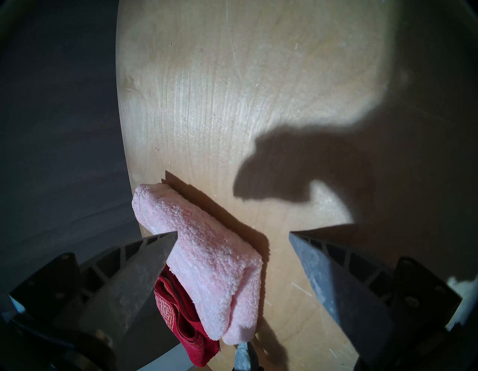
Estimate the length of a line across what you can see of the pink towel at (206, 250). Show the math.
Physical size ≈ 19.1 cm
Edge pixels: (166, 184), (254, 330)
Size in pixels = √((254 − 166)² + (330 − 184)²) = 170 px
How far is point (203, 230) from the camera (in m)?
0.15
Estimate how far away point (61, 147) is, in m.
0.67
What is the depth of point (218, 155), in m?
0.14
